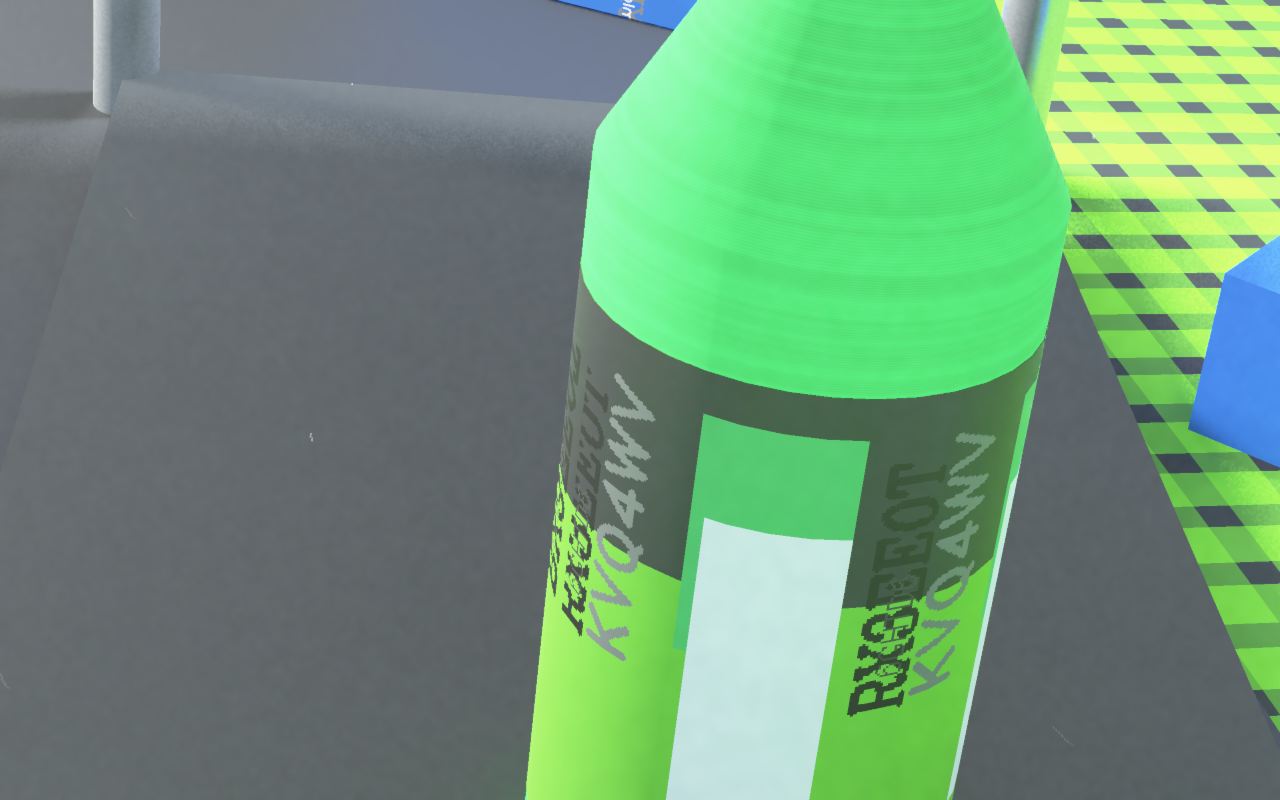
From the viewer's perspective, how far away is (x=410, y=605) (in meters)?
0.483

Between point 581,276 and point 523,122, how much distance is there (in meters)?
0.319

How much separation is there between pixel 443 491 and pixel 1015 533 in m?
0.115

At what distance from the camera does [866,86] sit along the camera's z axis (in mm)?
335

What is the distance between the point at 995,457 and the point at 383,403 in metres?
0.211

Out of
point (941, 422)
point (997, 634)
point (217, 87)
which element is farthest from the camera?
point (217, 87)

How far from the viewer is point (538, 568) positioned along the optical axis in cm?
49.8

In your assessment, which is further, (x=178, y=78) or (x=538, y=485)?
(x=178, y=78)

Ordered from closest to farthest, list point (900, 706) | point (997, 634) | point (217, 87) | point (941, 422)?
point (941, 422) → point (900, 706) → point (997, 634) → point (217, 87)

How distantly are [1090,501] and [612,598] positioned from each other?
19.6 cm

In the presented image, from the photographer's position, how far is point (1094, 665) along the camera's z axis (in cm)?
48.9

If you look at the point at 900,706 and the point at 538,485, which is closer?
the point at 900,706

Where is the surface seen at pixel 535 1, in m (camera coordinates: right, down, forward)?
(-0.031, -0.120, 0.790)

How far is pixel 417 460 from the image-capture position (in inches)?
20.80

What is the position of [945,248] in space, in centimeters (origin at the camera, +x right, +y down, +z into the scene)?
(3.9, -2.0, 33.8)

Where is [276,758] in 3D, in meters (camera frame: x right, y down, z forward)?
(-0.061, 0.060, 0.439)

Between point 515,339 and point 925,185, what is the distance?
25.0 cm

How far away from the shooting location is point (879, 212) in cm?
33.5

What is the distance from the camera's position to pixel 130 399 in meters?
0.538

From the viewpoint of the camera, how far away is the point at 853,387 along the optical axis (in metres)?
0.343

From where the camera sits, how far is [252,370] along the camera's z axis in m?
0.553

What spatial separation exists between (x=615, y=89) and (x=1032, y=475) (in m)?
0.231
